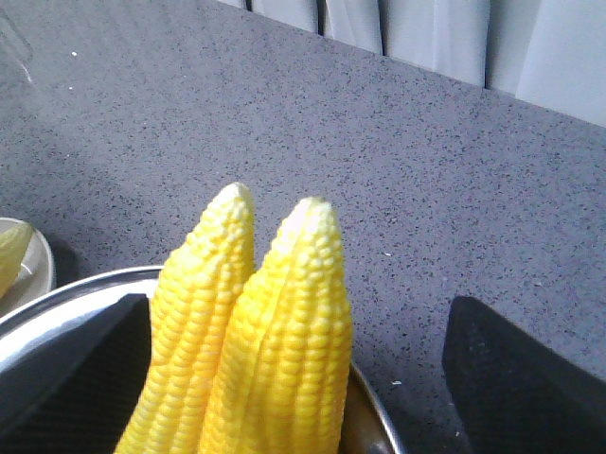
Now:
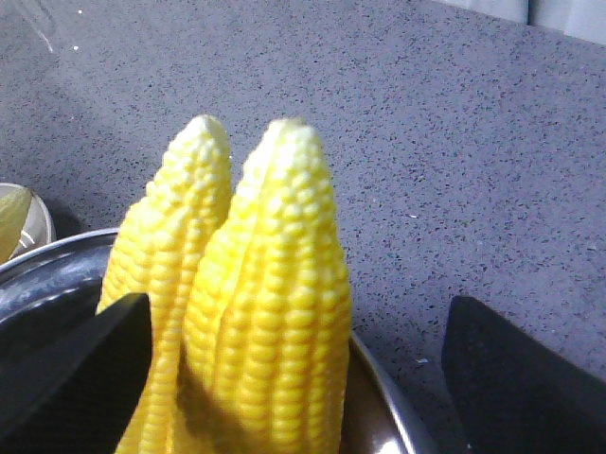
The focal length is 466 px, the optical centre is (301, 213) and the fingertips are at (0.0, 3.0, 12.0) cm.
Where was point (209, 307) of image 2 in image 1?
[250, 333]
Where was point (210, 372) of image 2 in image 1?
[249, 382]
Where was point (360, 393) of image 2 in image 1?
[353, 404]
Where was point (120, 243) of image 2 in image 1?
[165, 282]
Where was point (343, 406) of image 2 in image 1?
[343, 411]
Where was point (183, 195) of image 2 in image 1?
[219, 245]
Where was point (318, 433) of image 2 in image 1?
[326, 430]
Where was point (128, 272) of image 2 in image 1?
[172, 306]
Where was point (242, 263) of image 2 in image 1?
[278, 300]
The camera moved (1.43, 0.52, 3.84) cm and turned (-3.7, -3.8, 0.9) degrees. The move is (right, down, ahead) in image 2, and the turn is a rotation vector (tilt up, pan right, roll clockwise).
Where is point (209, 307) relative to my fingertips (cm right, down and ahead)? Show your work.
Same point in image 1: (250, 333)
Lens distortion: small
Corrected for the turn = (250, 333) rotated by (3.7, 3.8, -0.9) degrees = (283, 301)
Parallax in x = 283 - 209 = 74 px
Pixels from centre = 283 - 301 = -18 px
Depth = (focal length × move right - pixels from centre × move ahead) / parallax = (466 × 1.43 - (-18) × 3.84) / 74 = (666.38 - (-69.12)) / 74 = 735.5 / 74 = 9.9 cm
Right of the camera = (x - centre x) × depth / focal length = (209 - 301) × 9.9 / 466 = -2.0 cm
Down from the camera = (y - centre y) × depth / focal length = (307 - 213) × 9.9 / 466 = 2.0 cm
Offset = (right, down, depth) - fingertips = (-2.0, 2.0, 9.9) - (0.0, 3.0, 12.0) = (-2.0, -1.0, -2.1) cm
Is that point where the fingertips would close? maybe
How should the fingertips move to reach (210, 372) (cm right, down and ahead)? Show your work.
Same point in image 1: (249, 382)
Lens distortion: small
Corrected for the turn = (249, 382) rotated by (3.7, 3.8, -0.9) degrees = (283, 348)
Parallax in x = 283 - 210 = 73 px
Pixels from centre = 283 - 301 = -18 px
Depth = (focal length × move right - pixels from centre × move ahead) / parallax = (466 × 1.43 - (-18) × 3.84) / 73 = (666.38 - (-69.12)) / 73 = 735.5 / 73 = 10.1 cm
Right of the camera = (x - centre x) × depth / focal length = (210 - 301) × 10.1 / 466 = -2.0 cm
Down from the camera = (y - centre y) × depth / focal length = (372 - 213) × 10.1 / 466 = 3.4 cm
Offset = (right, down, depth) - fingertips = (-2.0, 3.4, 10.1) - (0.0, 3.0, 12.0) = (-2.0, 0.4, -1.9) cm
Is that point where the fingertips would close? yes
